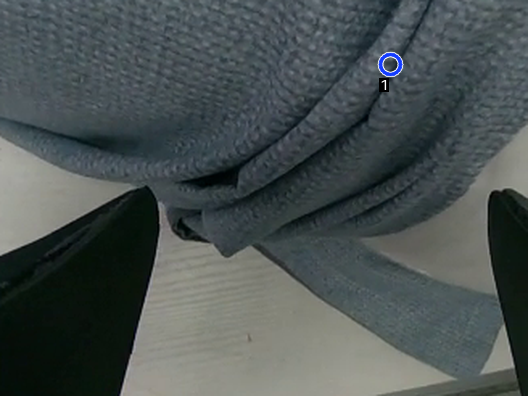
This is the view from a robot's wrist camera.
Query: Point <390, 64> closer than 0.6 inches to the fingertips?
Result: No
